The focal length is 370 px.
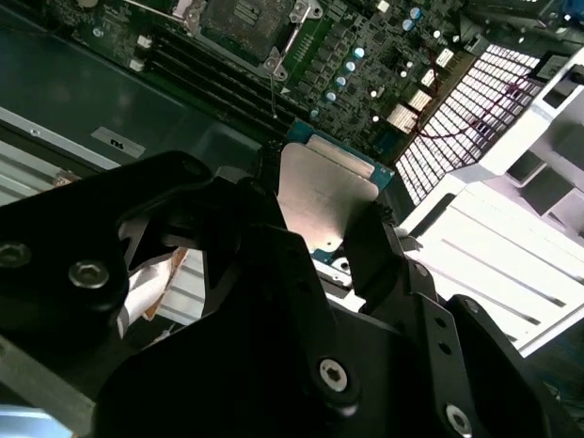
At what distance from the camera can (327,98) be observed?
31.8cm

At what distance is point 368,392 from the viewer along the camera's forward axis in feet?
0.226

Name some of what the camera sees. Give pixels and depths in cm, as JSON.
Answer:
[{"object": "cpu", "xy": [323, 187], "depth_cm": 14.5}]

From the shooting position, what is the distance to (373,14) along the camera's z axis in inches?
11.30

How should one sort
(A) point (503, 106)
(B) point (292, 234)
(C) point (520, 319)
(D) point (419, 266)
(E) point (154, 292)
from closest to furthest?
1. (B) point (292, 234)
2. (D) point (419, 266)
3. (A) point (503, 106)
4. (E) point (154, 292)
5. (C) point (520, 319)

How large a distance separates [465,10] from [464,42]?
0.023 meters

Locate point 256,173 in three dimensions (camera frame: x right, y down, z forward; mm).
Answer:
(-12, -16, 130)

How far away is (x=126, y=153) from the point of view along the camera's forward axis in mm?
231

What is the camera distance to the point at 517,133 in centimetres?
18.4

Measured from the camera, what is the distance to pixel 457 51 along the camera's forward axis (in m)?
0.295

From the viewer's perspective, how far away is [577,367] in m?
1.816

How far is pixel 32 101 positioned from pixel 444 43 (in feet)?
0.960

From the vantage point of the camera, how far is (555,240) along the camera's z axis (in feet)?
1.386

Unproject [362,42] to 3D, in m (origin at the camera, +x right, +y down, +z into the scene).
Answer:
(0.057, -0.142, 0.299)

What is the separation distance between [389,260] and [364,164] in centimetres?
3.8

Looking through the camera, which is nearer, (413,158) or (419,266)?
(419,266)

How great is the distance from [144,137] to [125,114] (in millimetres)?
29

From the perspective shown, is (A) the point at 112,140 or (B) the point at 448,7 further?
(B) the point at 448,7
